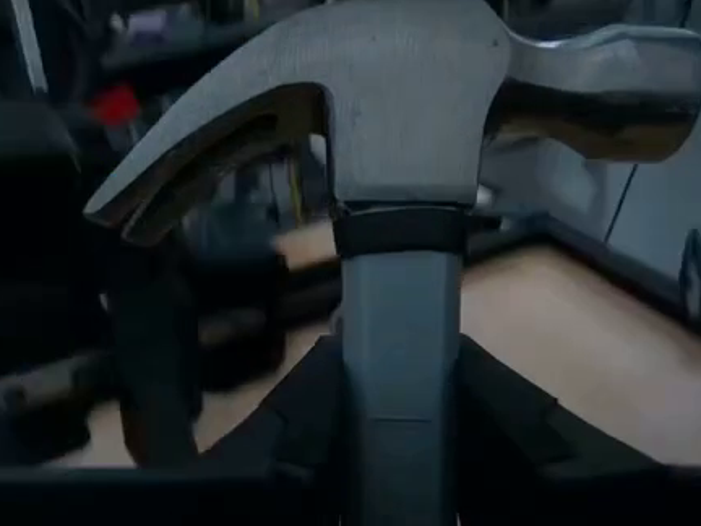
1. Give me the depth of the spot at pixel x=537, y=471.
0.060 m
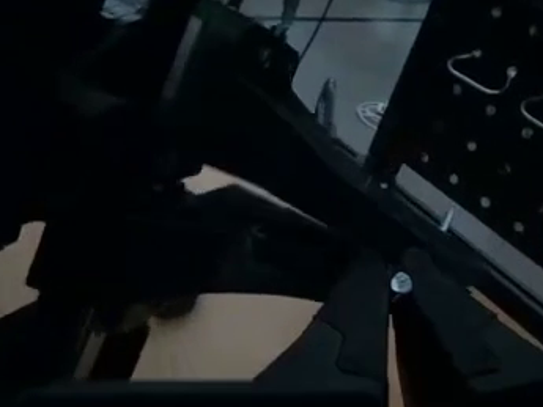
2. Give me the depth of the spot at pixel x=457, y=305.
0.077 m
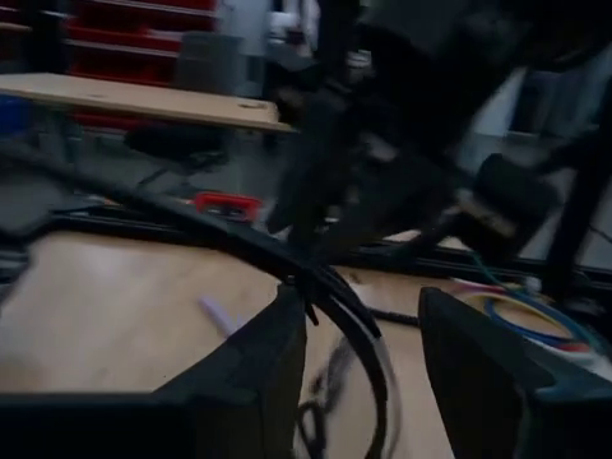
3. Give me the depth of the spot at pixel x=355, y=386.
0.374 m
